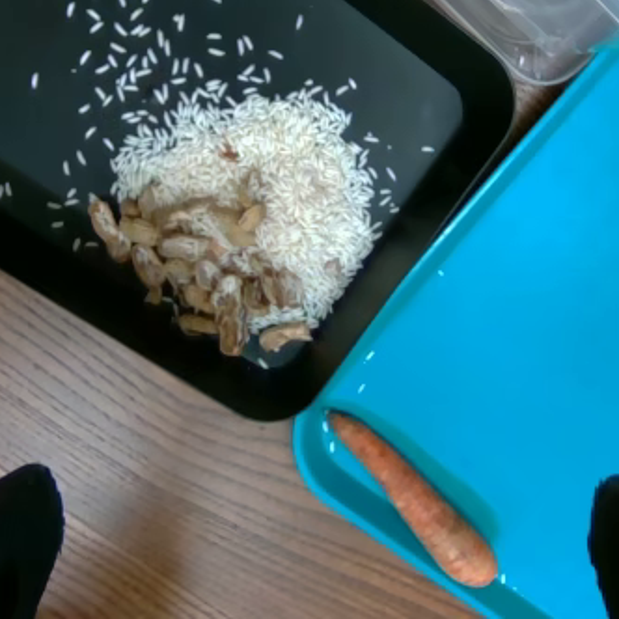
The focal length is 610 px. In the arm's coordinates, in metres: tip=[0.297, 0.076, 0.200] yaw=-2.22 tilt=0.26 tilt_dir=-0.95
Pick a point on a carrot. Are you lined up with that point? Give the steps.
Carrot: pixel (411, 496)
Going straight down, the gripper lands at: (293, 271)
Gap right in the picture ≈ 0.059 m
Gap up in the picture ≈ -0.116 m
Picture right, in the arm's axes = (cos(yaw), sin(yaw)) = (cos(-2.22), sin(-2.22)) = (-0.605, -0.797)
Picture up, in the arm's axes = (-sin(yaw), cos(yaw)) = (0.797, -0.605)
Move = gap right · picture right + gap up · picture up = 0.059 · (-0.605, -0.797) + (-0.116) · (0.797, -0.605) = (-0.128, 0.023) m
Target = tip + move = (0.297, 0.076) + (-0.128, 0.023) = (0.169, 0.099) m
Distance to move = √((-0.128)² + 0.023²) = 0.130 m
Lined up (within 0.02 m)? 0.130 ≥ 0.02, so no
